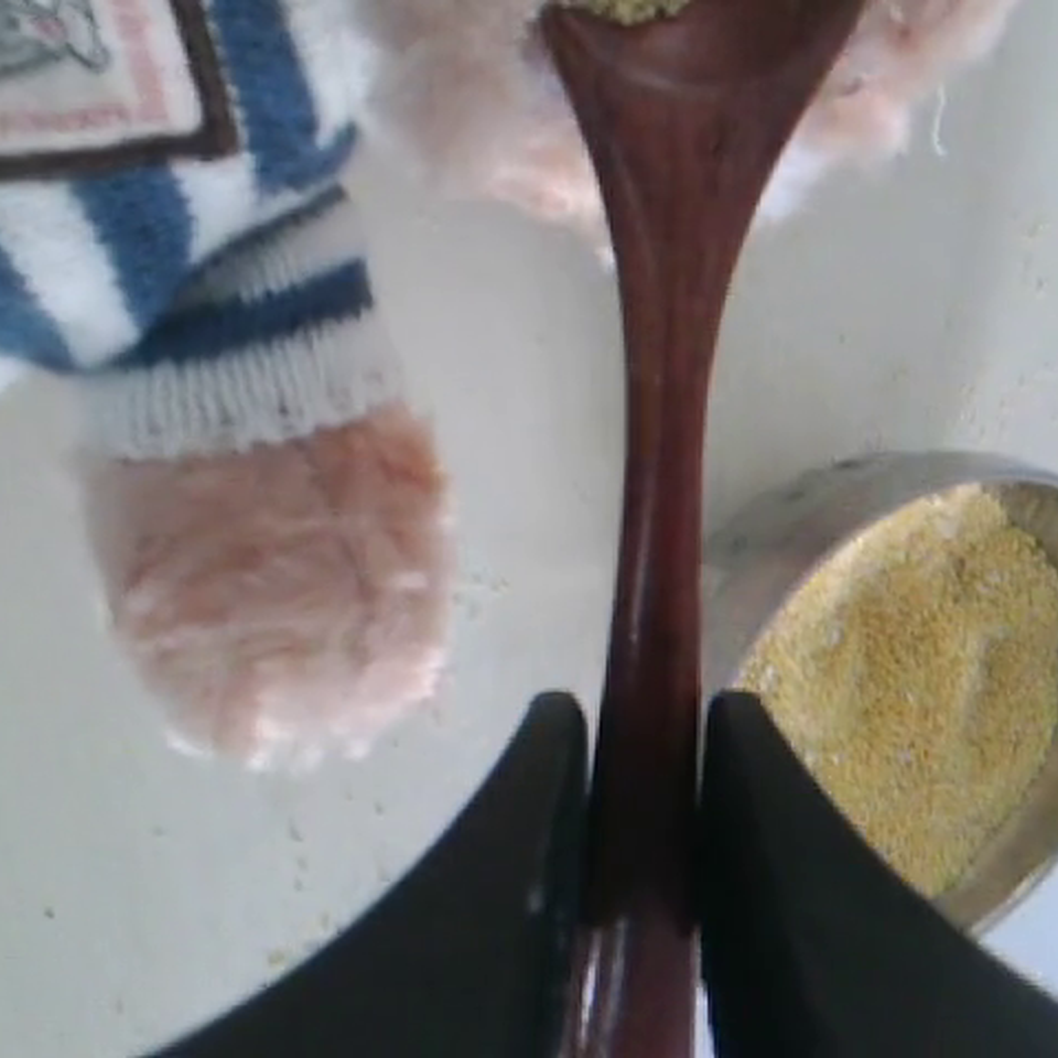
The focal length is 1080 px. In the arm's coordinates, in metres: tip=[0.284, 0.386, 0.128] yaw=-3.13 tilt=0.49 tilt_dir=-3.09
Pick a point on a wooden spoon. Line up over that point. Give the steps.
Wooden spoon: pixel (691, 100)
Going straight down, the gripper lands at: (344, 441)
Gap right in the image ≈ 0.010 m
Gap up in the image ≈ 0.070 m
Image right, in the arm's axes = (cos(yaw), sin(yaw)) = (cos(-3.13), sin(-3.13)) = (-1.000, -0.012)
Image up, in the arm's axes = (-sin(yaw), cos(yaw)) = (0.012, -1.000)
Move = gap right * image right + gap up * image up = 0.010 * (-1.000, -0.012) + 0.070 * (0.012, -1.000) = (-0.009, -0.070) m
New position = tip + move = (0.284, 0.386) + (-0.009, -0.070) = (0.275, 0.316) m
Distance to move = sqrt((-0.009)^2 + (-0.070)^2) = 0.071 m
Lined up before the move (within 0.02 m)? 0.071 >= 0.02, so no
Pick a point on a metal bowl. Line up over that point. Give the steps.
Metal bowl: pixel (794, 527)
Going straight down, the gripper lands at: (344, 441)
Gap right in the image ≈ 0.080 m
Gap up in the image ≈ -0.013 m
Image right, in the arm's axes = (cos(yaw), sin(yaw)) = (cos(-3.13), sin(-3.13)) = (-1.000, -0.012)
Image up, in the arm's axes = (-sin(yaw), cos(yaw)) = (0.012, -1.000)
Move = gap right * image right + gap up * image up = 0.080 * (-1.000, -0.012) + (-0.013) * (0.012, -1.000) = (-0.080, 0.012) m
New position = tip + move = (0.284, 0.386) + (-0.080, 0.012) = (0.204, 0.398) m
Distance to move = sqrt((-0.080)^2 + 0.012^2) = 0.081 m
Lined up before the move (within 0.02 m)? 0.081 >= 0.02, so no
